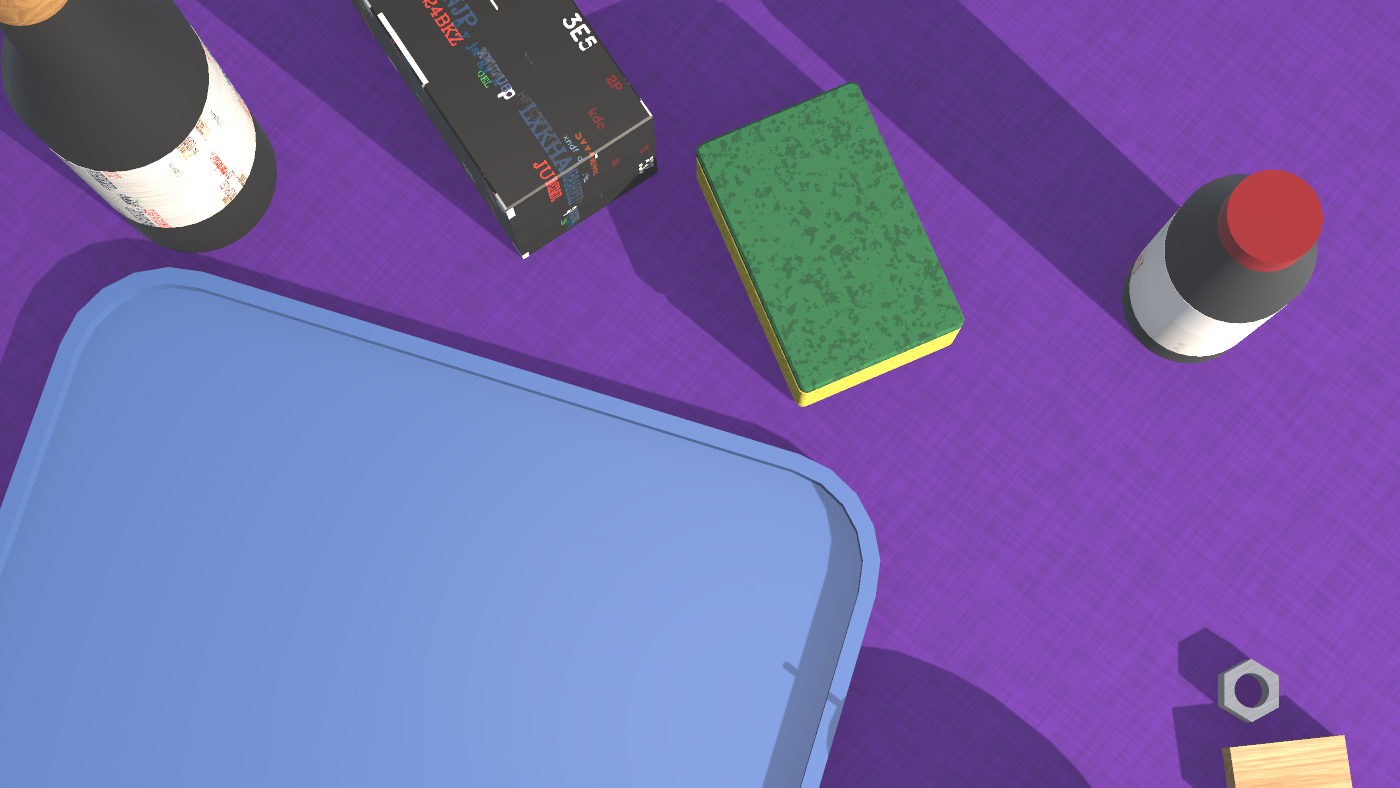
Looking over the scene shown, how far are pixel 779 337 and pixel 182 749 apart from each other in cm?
25.8

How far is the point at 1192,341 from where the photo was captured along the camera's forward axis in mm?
776

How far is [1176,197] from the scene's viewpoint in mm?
824

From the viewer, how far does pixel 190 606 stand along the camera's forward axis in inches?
31.37

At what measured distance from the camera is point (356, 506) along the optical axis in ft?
2.633

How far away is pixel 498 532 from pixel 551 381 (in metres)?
0.058

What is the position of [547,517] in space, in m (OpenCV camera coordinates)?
(-0.055, 0.045, 0.802)

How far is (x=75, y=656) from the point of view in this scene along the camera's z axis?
794 mm

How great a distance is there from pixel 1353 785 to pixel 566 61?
1.240ft

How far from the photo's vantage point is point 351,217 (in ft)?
2.701

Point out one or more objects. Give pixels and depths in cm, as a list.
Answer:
- sponge (827, 243): 78.2 cm
- bottle (1223, 265): 71.1 cm

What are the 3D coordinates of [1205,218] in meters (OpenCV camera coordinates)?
(0.163, -0.057, 0.715)

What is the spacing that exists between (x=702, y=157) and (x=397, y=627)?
0.201 m

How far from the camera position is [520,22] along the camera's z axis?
75.8 centimetres

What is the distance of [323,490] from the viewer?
80.4 centimetres
